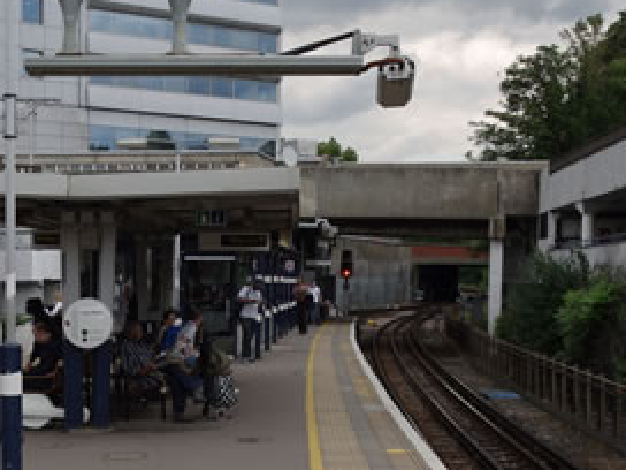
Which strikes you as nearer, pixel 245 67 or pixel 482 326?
pixel 245 67

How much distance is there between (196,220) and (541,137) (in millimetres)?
42572

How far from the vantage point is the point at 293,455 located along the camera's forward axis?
13.7 m

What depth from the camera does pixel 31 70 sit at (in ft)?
28.9

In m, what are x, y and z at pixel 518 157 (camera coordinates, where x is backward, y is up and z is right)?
(-68.97, 4.30, 11.56)

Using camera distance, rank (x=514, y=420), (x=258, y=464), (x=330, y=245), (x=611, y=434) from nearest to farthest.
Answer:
(x=258, y=464), (x=611, y=434), (x=514, y=420), (x=330, y=245)

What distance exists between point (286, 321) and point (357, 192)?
967 centimetres

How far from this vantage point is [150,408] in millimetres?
18504

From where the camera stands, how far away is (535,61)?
69.1m

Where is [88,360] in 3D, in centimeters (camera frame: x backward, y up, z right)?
(-1665, -182, -326)

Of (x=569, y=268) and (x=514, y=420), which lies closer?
(x=514, y=420)

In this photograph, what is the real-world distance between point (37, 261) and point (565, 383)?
23.7 meters

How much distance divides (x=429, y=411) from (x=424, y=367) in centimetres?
1059

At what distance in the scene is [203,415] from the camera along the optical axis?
56.2 feet

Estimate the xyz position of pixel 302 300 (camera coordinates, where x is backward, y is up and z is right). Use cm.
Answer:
(-4709, -264, -43)

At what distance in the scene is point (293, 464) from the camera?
13.0m

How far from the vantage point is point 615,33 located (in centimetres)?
6717

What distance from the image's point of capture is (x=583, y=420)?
20358 mm

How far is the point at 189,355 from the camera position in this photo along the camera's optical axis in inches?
667

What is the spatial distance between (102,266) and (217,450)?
6236mm

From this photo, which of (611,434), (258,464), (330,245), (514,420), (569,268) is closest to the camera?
(258,464)

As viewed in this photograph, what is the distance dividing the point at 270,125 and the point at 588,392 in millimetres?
44246

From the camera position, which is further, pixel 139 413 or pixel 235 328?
pixel 235 328
